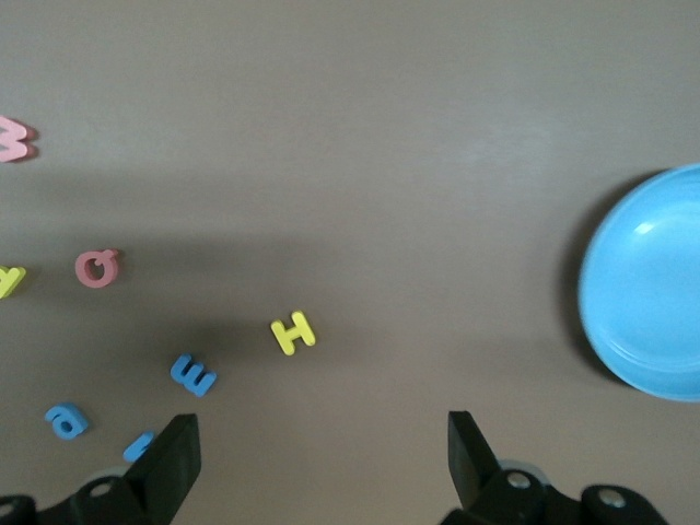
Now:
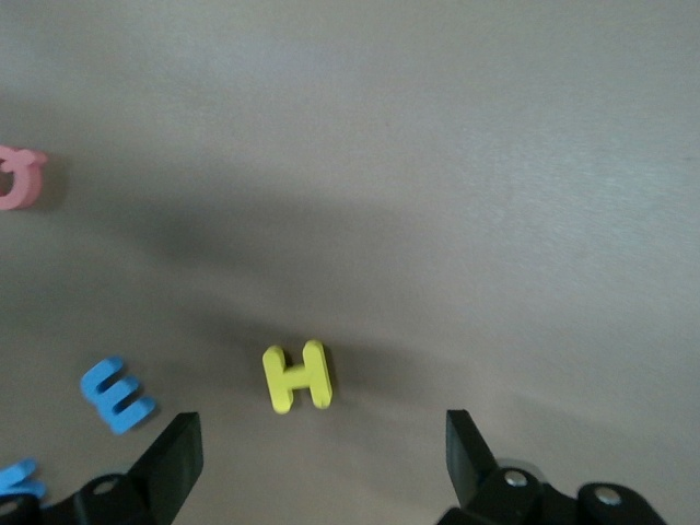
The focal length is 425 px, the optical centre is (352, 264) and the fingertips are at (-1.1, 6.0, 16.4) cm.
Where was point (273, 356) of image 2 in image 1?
[277, 324]
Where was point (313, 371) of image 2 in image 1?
[301, 327]
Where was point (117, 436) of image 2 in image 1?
[200, 399]
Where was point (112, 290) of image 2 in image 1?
[174, 315]
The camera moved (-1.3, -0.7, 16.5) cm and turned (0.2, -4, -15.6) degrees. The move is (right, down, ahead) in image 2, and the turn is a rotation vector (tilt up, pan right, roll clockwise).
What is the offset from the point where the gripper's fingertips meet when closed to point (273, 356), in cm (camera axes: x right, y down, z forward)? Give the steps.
Same point in image 1: (277, 324)
Lens distortion: small
Corrected for the turn = (277, 324) rotated by (-0.2, 4, 15.6) degrees = (294, 307)
Disparity in y = 307 - 356 = -49 px
Pixels from centre = 307 - 264 = 43 px
Depth = (focal length * move down - pixels from centre * move ahead) / disparity = (425 * (-0.7) - 43 * 16.5) / (-49) = (-297.5 - 709.5) / (-49) = -1007 / (-49) = 20.6 cm
Right of the camera = (x - centre x) * depth / focal length = (273 - 352) * 20.6 / 425 = -3.8 cm
Down from the camera = (y - centre y) * depth / focal length = (356 - 264) * 20.6 / 425 = 4.5 cm
Offset = (right, down, depth) - fingertips = (-3.8, 4.5, 20.6) - (-1.1, 6.0, 16.4) = (-2.7, -1.5, 4.2) cm
Would the fingertips close on that exact spot? no
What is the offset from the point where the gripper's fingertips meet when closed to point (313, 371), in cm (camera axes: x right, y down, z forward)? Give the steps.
Same point in image 1: (301, 327)
Lens distortion: small
Corrected for the turn = (301, 327) rotated by (-0.2, 4, 15.6) degrees = (315, 316)
Disparity in y = 316 - 371 = -55 px
Pixels from centre = 316 - 264 = 52 px
Depth = (focal length * move down - pixels from centre * move ahead) / disparity = (425 * (-0.7) - 52 * 16.5) / (-55) = (-297.5 - 858) / (-55) = -1155.5 / (-55) = 21.0 cm
Right of the camera = (x - centre x) * depth / focal length = (313 - 352) * 21.0 / 425 = -1.9 cm
Down from the camera = (y - centre y) * depth / focal length = (371 - 264) * 21.0 / 425 = 5.3 cm
Offset = (right, down, depth) - fingertips = (-1.9, 5.3, 21.0) - (-1.1, 6.0, 16.4) = (-0.8, -0.7, 4.6) cm
Would the fingertips close on that exact spot? no
